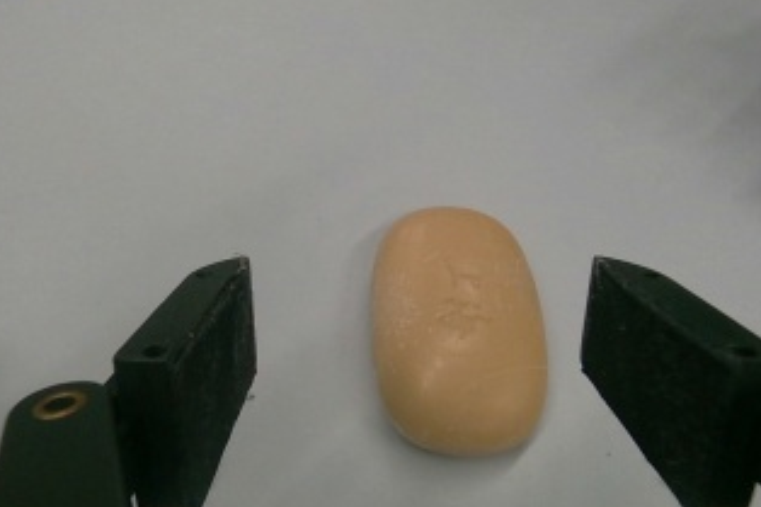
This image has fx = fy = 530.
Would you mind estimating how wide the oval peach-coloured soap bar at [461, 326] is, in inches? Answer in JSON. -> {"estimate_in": 2.2}
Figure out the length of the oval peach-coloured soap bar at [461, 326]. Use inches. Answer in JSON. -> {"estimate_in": 3.4}
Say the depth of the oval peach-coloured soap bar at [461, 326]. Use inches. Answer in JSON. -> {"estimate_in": 6.5}
